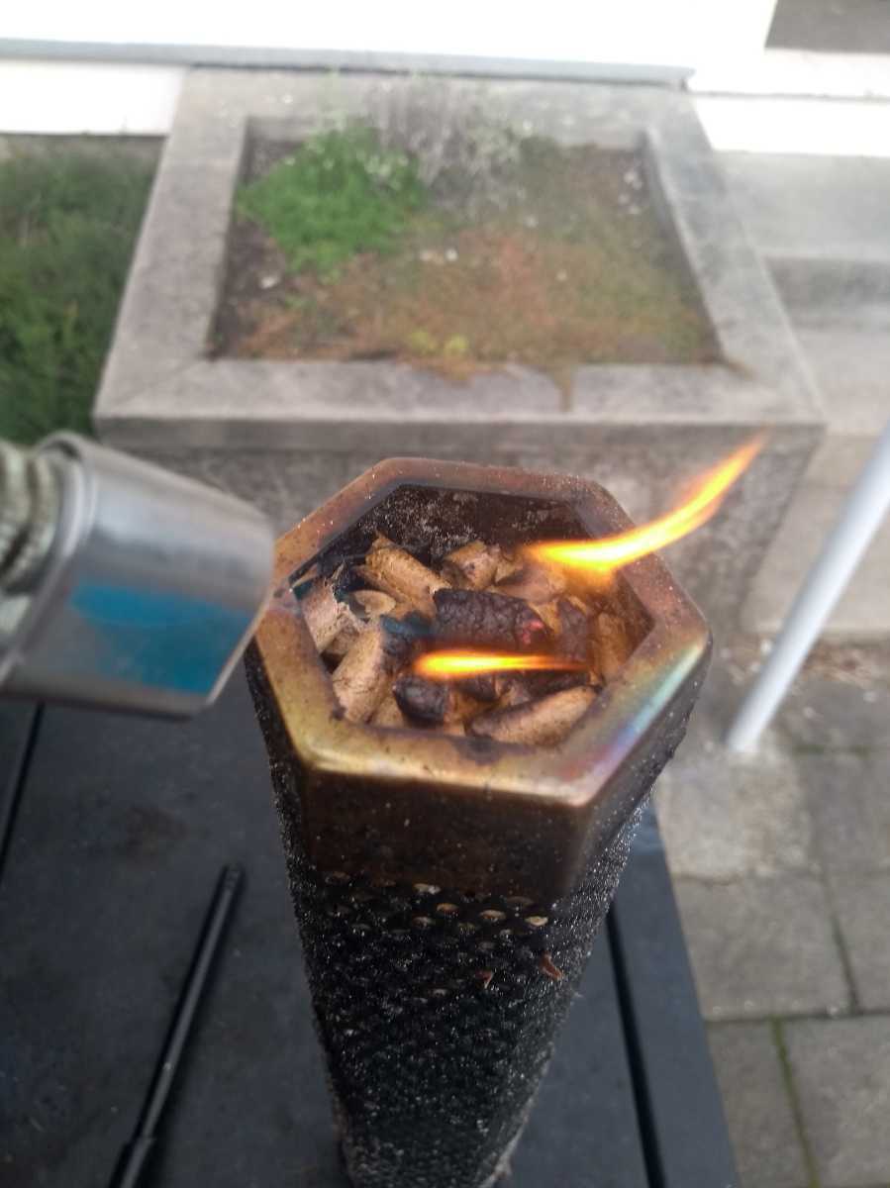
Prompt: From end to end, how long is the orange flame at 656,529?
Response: 0.04 m

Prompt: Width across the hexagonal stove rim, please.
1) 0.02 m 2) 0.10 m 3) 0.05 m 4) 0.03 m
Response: 3)

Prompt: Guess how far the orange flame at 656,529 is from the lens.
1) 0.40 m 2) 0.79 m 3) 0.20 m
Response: 3)

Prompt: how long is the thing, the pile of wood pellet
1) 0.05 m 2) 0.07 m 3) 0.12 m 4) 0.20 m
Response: 1)

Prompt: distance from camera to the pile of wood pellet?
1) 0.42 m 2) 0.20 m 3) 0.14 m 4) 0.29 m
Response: 2)

